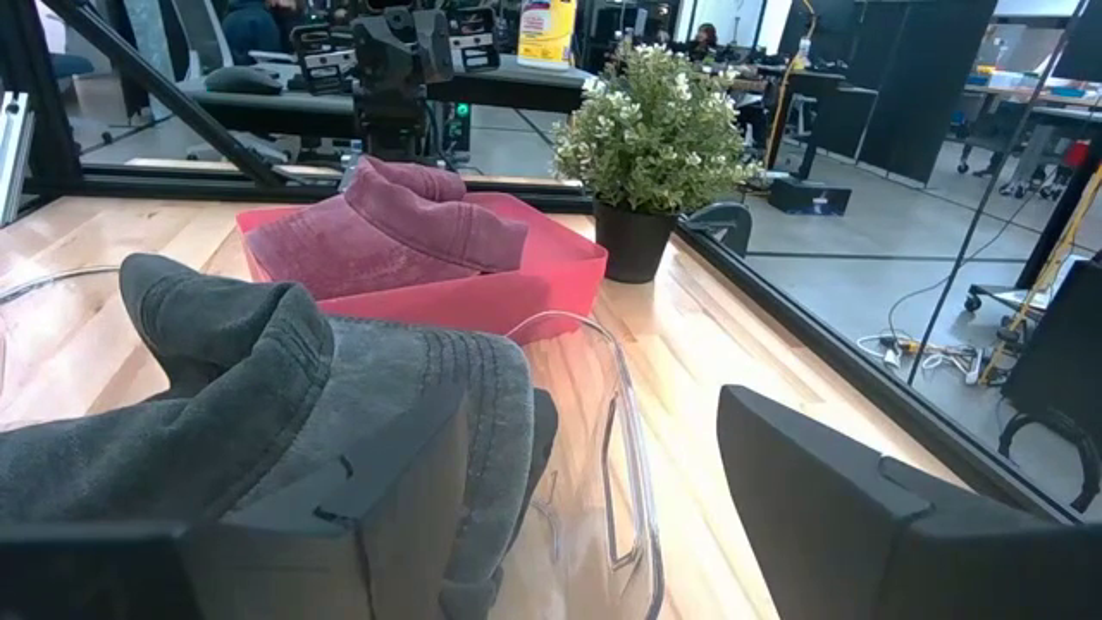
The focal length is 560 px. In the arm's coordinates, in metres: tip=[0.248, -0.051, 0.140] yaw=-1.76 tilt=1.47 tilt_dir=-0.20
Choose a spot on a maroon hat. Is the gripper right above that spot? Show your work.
Maroon hat: pixel (376, 240)
Where the gripper would land: below the picture
Gap right in the picture ≈ -0.124 m
Gap up in the picture ≈ 0.284 m
Picture right, in the arm's axes = (cos(yaw), sin(yaw)) = (cos(-1.76), sin(-1.76)) = (-0.188, -0.982)
Picture up, in the arm's axes = (-sin(yaw), cos(yaw)) = (0.982, -0.188)
Move = gap right * picture right + gap up * picture up = -0.124 * (-0.188, -0.982) + 0.284 * (0.982, -0.188) = (0.302, 0.068) m
Goal = tip + move = (0.248, -0.051) + (0.302, 0.068) = (0.550, 0.017) m
Length of the move = sqrt(0.302^2 + 0.068^2) = 0.310 m
Lined up (within 0.02 m)? 0.310 >= 0.02, so no
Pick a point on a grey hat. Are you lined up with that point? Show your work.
Grey hat: pixel (293, 379)
Where the gripper would land: below the picture
Gap right in the picture ≈ -0.090 m
Gap up in the picture ≈ 0.065 m
Picture right, in the arm's axes = (cos(yaw), sin(yaw)) = (cos(-1.76), sin(-1.76)) = (-0.188, -0.982)
Picture up, in the arm's axes = (-sin(yaw), cos(yaw)) = (0.982, -0.188)
Move = gap right * picture right + gap up * picture up = -0.090 * (-0.188, -0.982) + 0.065 * (0.982, -0.188) = (0.081, 0.076) m
Goal = tip + move = (0.248, -0.051) + (0.081, 0.076) = (0.329, 0.025) m
Length of the move = sqrt(0.081^2 + 0.076^2) = 0.111 m
Lined up (within 0.02 m)? 0.111 >= 0.02, so no
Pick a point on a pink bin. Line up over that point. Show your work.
Pink bin: pixel (479, 303)
Where the gripper would land: below the picture
Gap right in the picture ≈ -0.047 m
Gap up in the picture ≈ 0.271 m
Picture right, in the arm's axes = (cos(yaw), sin(yaw)) = (cos(-1.76), sin(-1.76)) = (-0.188, -0.982)
Picture up, in the arm's axes = (-sin(yaw), cos(yaw)) = (0.982, -0.188)
Move = gap right * picture right + gap up * picture up = -0.047 * (-0.188, -0.982) + 0.271 * (0.982, -0.188) = (0.275, -0.005) m
Goal = tip + move = (0.248, -0.051) + (0.275, -0.005) = (0.523, -0.056) m
Length of the move = sqrt(0.275^2 + (-0.005)^2) = 0.275 m
Lined up already (within 0.02 m)? 0.275 >= 0.02, so no
